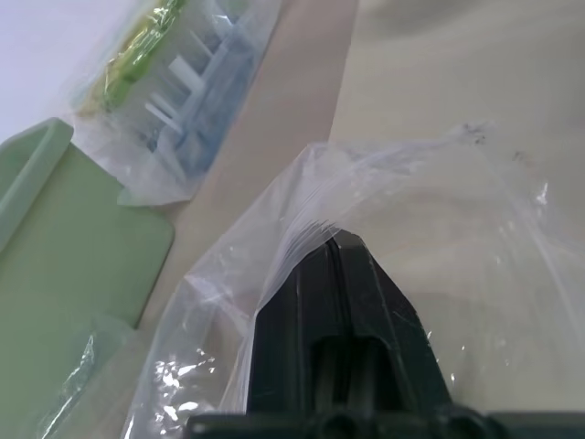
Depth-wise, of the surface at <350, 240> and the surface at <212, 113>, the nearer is the surface at <350, 240>.
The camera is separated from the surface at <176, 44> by three hundred fifty millimetres.
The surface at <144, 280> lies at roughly two hundred ninety-seven millimetres from the camera.
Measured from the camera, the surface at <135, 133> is three hundred eighteen millimetres away.
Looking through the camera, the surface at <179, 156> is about three hundred thirty-six millimetres away.
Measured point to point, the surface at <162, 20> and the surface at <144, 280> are two hundred forty-four millimetres apart.
